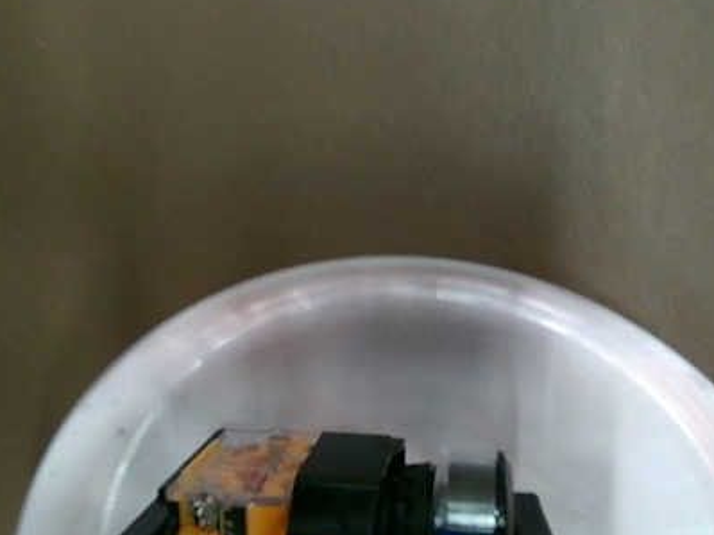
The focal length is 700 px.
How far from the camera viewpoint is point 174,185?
0.540 feet

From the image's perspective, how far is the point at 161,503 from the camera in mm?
144

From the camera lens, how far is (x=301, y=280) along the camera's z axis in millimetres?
148

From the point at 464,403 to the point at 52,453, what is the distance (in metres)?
0.093

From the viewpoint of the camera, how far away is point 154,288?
0.555ft

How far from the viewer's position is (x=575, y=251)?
153 millimetres

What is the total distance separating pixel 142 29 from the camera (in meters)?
0.160

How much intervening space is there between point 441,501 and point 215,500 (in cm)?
4.2

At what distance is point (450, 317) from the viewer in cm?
15.5

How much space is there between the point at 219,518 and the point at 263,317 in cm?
4.5

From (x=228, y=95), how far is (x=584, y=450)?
0.115m

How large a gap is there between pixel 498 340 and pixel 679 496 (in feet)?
0.179

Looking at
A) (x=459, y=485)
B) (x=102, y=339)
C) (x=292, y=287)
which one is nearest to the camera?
(x=459, y=485)

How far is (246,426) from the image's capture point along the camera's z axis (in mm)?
166

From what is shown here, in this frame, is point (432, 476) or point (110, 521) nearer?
point (432, 476)

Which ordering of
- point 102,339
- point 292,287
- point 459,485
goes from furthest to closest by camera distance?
point 102,339
point 292,287
point 459,485

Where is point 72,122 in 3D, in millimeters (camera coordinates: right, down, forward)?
(-67, -34, 166)

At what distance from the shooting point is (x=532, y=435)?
157 mm

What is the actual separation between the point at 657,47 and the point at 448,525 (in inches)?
4.21

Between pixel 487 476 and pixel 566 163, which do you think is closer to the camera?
pixel 487 476

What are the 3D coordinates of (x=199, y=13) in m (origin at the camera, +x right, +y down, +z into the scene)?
(-0.035, -0.057, 0.158)

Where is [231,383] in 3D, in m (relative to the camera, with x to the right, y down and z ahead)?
(-0.029, 0.027, 0.165)

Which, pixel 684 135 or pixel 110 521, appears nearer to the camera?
pixel 684 135
